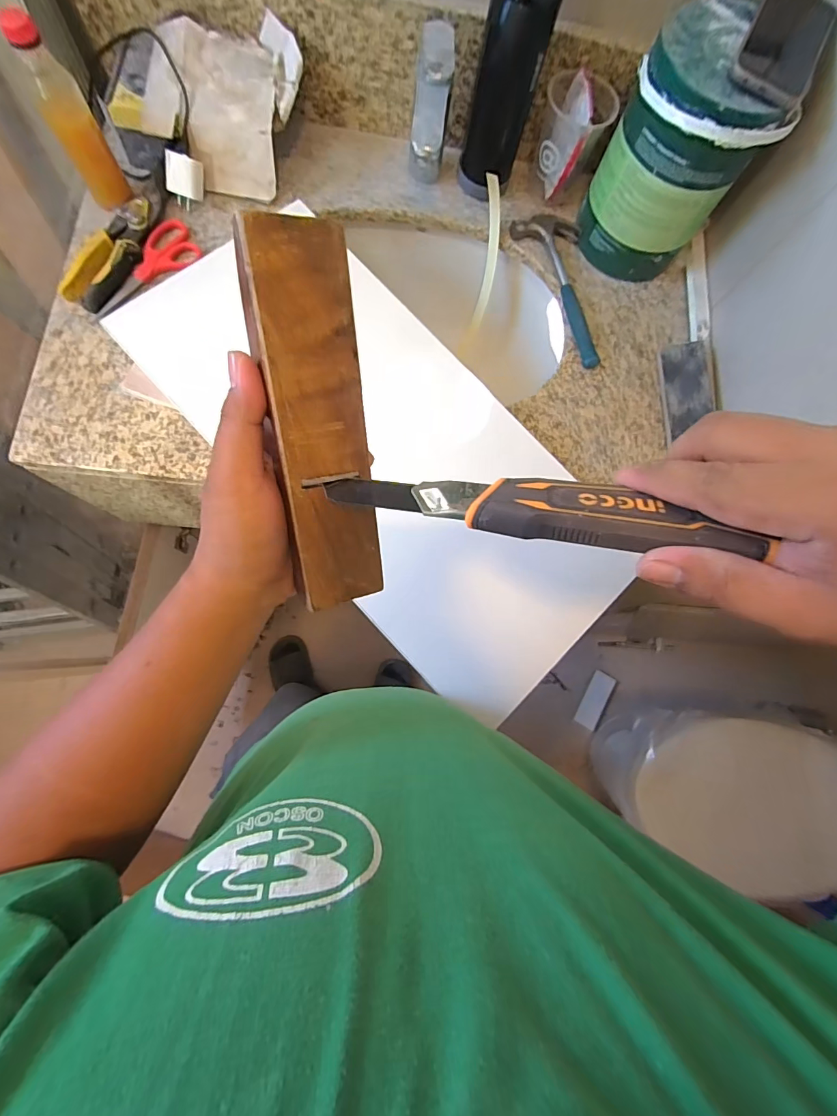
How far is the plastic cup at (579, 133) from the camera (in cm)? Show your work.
Edge pixels: (573, 70), (550, 200)
Physical size across the line of sight ≈ 18.9 cm
Apparent size = √((573 − 550)² + (200 − 70)²) = 132 px
Focal length ≈ 430 px
Distance = focal length × physical size / apparent size = 430 × 18.9 / 132 = 61.6 cm
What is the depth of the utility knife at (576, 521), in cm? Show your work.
Edge pixels: (324, 481), (775, 539)
Physical size across the line of sight ≈ 22.0 cm
Apparent size = √((775 − 324)² + (539 − 481)²) = 455 px
Distance = focal length × physical size / apparent size = 430 × 22.0 / 455 = 20.8 cm
